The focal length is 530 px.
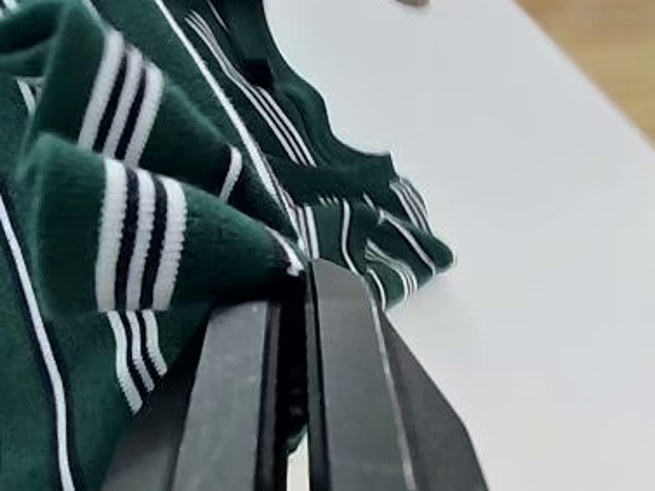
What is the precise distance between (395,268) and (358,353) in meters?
0.167

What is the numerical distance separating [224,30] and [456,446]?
0.270 m

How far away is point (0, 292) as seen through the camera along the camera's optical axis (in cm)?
15.1

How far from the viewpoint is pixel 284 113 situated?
0.849 feet

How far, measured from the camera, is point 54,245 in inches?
2.62

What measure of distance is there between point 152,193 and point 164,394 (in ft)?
0.085

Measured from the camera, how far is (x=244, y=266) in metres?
0.077

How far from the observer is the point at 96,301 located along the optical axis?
0.071 metres

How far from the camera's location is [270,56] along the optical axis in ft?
0.925

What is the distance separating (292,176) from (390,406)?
0.581ft

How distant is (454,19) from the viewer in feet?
1.284

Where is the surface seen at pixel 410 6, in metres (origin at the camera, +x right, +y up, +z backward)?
(0.059, 0.171, -0.377)

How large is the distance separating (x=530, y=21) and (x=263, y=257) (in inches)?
17.39

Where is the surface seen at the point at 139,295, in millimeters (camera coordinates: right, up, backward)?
(-26, -7, -72)

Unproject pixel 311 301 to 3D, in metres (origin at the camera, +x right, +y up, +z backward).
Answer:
(-0.002, -0.008, -0.076)

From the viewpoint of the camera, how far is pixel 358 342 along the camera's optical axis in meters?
0.069

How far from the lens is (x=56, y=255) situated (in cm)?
6.7
